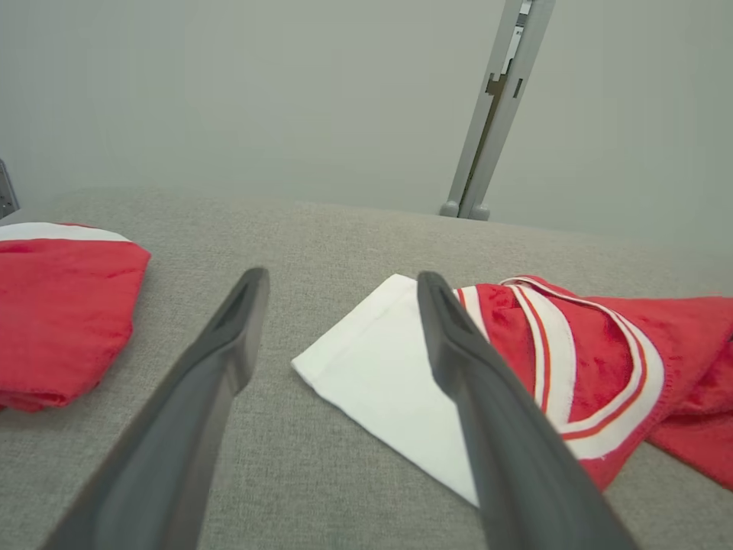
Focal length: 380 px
Which sits further from the lens, the surface at <269, 101> or the white sleeve at <377, 374>? Probably the surface at <269, 101>.
Along the viewing direction, how far away is the surface at <416, 463>, in centimeters? That's 19.2 cm.
Between the surface at <301, 278> and the surface at <174, 438>, which is further from where the shot was taken? Farther: the surface at <301, 278>
Please determine how far apart the white sleeve at <377, 374> and the surface at <670, 92> are. (Unit: centimeters) About 87.7 cm.
Find the real distance, not the image one, between the surface at <483, 376> and the surface at <416, 463>. (Unit: centimeters) The distance is about 13.7 cm.
Using depth, how far is the surface at <675, 265> from the surface at <301, 278>, in centimeters? That's roughly 42.9 cm.
What distance separates the surface at <174, 438> from the surface at <269, 101>, in centimeters? They're about 74.0 cm apart.
